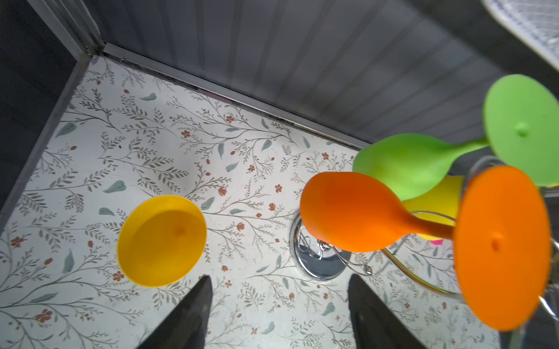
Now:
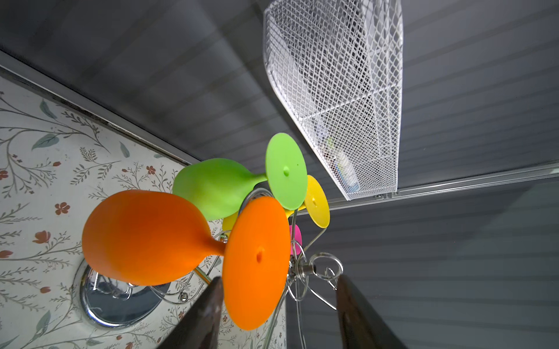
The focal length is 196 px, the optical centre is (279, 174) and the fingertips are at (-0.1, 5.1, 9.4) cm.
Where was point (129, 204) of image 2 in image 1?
[330, 182]
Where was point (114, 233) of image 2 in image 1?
[323, 205]
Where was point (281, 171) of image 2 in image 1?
[513, 130]
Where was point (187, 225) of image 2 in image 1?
[382, 202]
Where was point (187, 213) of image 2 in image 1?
[382, 189]
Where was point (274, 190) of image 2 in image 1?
[504, 158]
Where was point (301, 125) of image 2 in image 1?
[551, 50]
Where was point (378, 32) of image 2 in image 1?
out of view
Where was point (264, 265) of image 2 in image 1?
[505, 256]
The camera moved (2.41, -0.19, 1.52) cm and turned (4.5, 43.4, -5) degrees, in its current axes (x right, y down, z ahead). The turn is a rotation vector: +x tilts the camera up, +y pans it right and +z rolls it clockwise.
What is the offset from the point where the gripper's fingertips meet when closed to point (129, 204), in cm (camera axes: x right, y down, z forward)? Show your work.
Match in image 1: (330, 182)
Lens distortion: small
With the camera's turn undone = (330, 182) rotated by (-4.5, -43.4, 5) degrees = (169, 198)
Parallax in x = 169 − 129 = 40 px
Pixels from centre = 169 − 279 = -110 px
Depth = (focal length × move right − pixels from centre × move ahead) / parallax = (196 × 2.41 − (-110) × 1.52) / 40 = (472.36 − (-167.2)) / 40 = 639.56 / 40 = 16.0 cm
Right of the camera ≈ -12.3 cm
Down from the camera ≈ 2.3 cm
Offset = (right, down, depth) − fingertips = (-12.3, 2.3, 16.0) − (-0.1, 5.1, 9.4) = (-12.2, -2.8, 6.6) cm
Between the fingers? no
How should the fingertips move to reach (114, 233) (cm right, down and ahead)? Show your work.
Match in image 1: (323, 205)
Lens distortion: small
With the camera's turn undone = (323, 205) rotated by (-4.5, -43.4, 5) degrees = (157, 224)
Parallax in x = 157 − 114 = 43 px
Pixels from centre = 157 − 279 = -122 px
Depth = (focal length × move right − pixels from centre × move ahead) / parallax = (196 × 2.41 − (-122) × 1.52) / 43 = (472.36 − (-185.44)) / 43 = 657.8 / 43 = 15.3 cm
Right of the camera ≈ -12.9 cm
Down from the camera ≈ 4.3 cm
Offset = (right, down, depth) − fingertips = (-12.9, 4.3, 15.3) − (-0.1, 5.1, 9.4) = (-12.8, -0.8, 5.9) cm
Between the fingers? no
